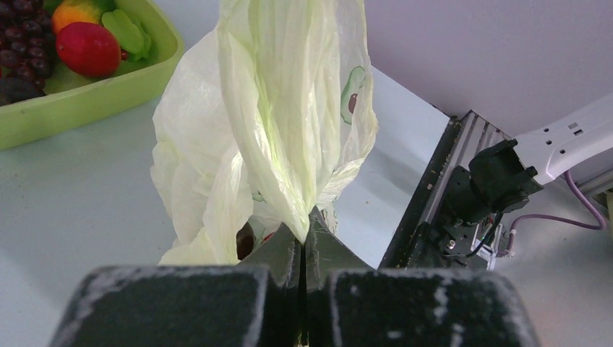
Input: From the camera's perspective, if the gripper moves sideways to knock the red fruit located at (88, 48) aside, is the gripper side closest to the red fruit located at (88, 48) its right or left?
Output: left
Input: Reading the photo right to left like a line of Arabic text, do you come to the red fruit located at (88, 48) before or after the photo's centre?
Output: after
